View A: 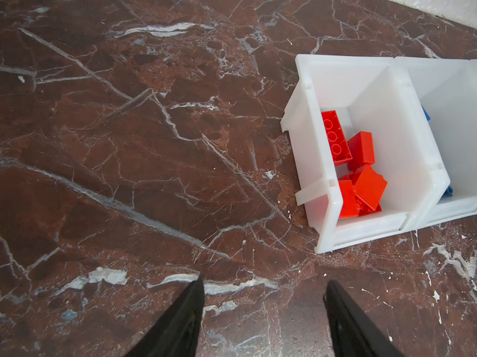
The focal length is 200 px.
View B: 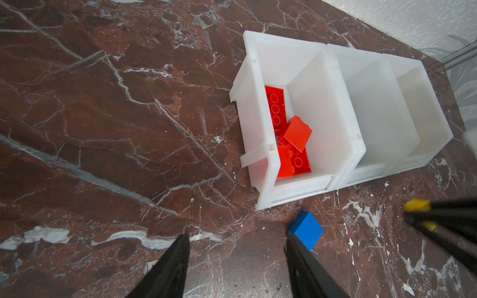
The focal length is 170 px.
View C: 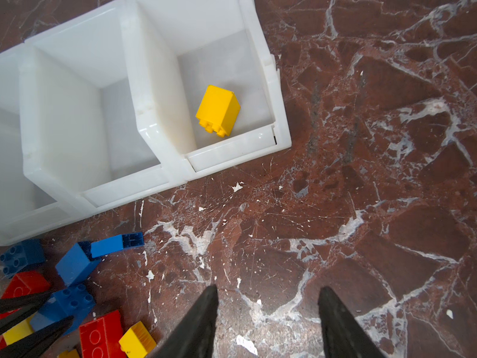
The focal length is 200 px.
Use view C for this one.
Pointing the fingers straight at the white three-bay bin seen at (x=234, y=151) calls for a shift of 30mm left and 18mm up.
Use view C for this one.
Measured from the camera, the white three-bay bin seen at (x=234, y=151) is 208mm away.
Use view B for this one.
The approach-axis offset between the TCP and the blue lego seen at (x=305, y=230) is 89mm.
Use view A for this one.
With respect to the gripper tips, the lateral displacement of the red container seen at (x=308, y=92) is 43mm right.
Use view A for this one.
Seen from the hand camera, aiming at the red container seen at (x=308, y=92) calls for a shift up.
